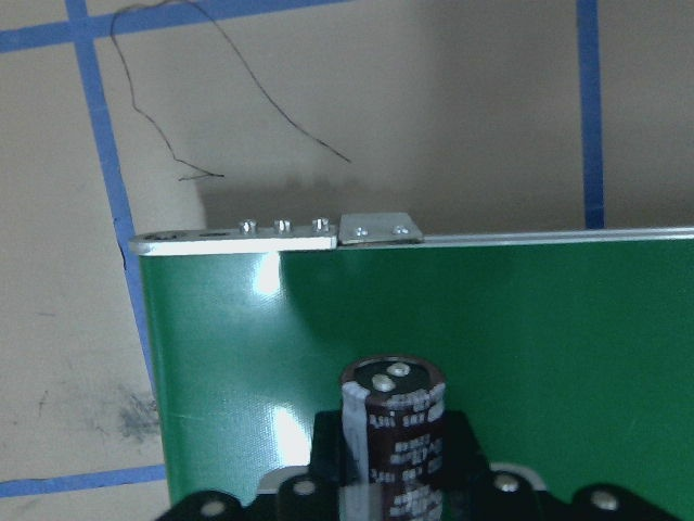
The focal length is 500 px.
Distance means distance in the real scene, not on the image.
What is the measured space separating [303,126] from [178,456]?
0.532 feet

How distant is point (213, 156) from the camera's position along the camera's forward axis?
0.25 metres

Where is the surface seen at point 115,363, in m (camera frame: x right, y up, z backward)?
(-0.131, -0.057, -0.278)

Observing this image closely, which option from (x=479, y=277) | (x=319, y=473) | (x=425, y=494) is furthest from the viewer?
(x=479, y=277)

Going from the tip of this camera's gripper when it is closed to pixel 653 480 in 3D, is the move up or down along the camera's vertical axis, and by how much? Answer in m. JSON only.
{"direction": "down", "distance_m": 0.035}

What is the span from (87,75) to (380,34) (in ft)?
0.48

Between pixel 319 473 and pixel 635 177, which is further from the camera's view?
pixel 635 177

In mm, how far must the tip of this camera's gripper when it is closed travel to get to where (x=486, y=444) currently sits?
68

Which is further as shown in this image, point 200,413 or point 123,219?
point 123,219

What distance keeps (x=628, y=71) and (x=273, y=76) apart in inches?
6.82

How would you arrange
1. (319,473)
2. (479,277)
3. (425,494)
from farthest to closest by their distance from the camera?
(479,277) > (425,494) > (319,473)

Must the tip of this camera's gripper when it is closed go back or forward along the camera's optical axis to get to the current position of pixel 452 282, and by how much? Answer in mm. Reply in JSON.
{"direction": "forward", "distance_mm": 35}

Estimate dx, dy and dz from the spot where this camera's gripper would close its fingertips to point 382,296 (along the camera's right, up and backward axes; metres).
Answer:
(0.000, 0.044, -0.036)

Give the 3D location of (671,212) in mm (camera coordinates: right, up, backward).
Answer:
(165, 24, -257)

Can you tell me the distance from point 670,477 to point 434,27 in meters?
0.23

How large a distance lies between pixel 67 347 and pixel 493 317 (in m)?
0.23

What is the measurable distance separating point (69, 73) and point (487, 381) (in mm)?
244

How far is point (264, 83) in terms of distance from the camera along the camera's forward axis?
24.7 cm

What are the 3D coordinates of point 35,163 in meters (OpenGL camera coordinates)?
(-0.162, 0.049, -0.256)

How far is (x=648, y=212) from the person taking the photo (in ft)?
0.84

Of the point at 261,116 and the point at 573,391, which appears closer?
the point at 573,391

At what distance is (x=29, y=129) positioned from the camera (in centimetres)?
25.2

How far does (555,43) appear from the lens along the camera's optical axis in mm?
242

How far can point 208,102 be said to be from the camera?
0.25m

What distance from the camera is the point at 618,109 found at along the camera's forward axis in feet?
0.81

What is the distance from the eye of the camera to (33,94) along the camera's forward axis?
9.78 inches

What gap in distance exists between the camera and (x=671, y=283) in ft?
0.64
